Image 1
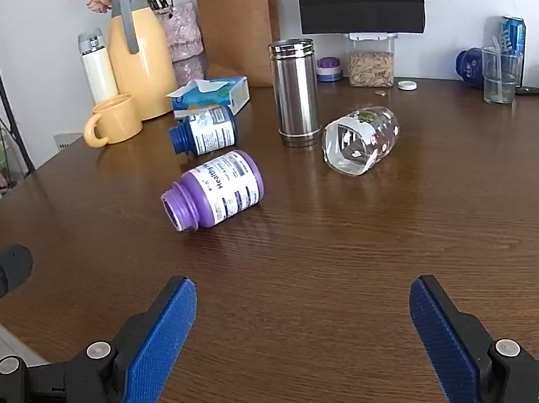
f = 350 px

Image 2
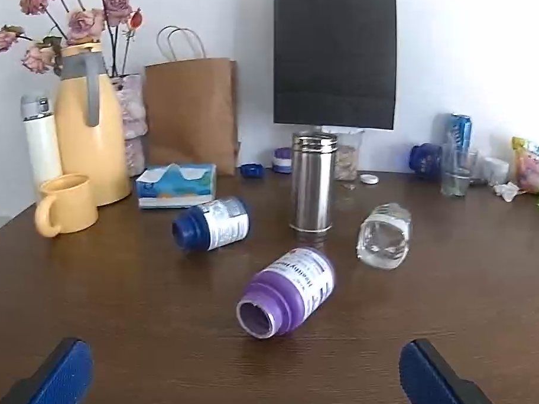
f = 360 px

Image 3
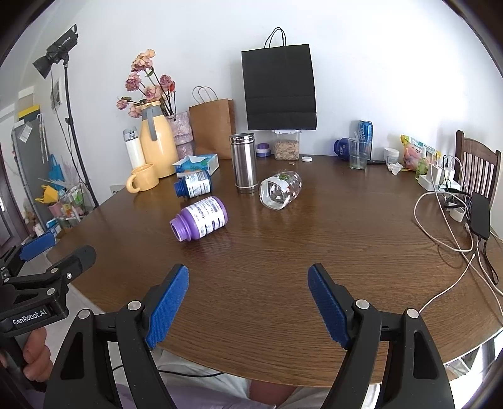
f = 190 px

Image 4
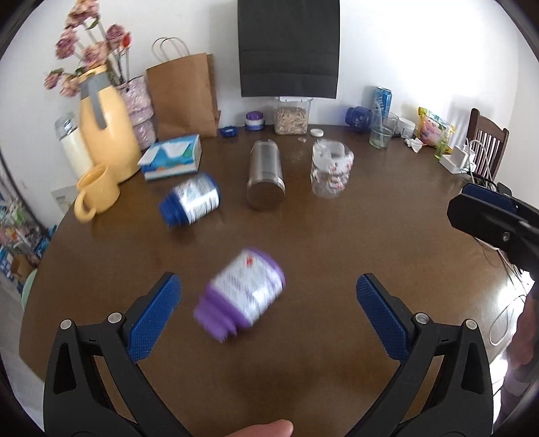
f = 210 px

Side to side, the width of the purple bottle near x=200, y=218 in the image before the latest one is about 62 millimetres.
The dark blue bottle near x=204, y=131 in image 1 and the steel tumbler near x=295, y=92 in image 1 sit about 140 millimetres from each other.
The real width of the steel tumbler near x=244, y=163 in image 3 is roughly 59 millimetres.
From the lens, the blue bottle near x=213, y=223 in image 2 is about 461 millimetres away.
